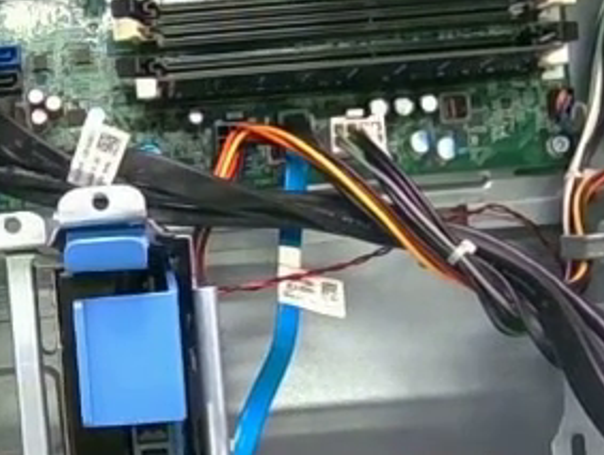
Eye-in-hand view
Input: From the camera, how far is the surface at 312,107?
Output: 31.3 cm
Input: Is the separation between the disk located at 120,362 and the camera under 30 cm?
Output: yes
Input: Please report the distance between the lens and the surface at 135,9.
Output: 29.4 cm
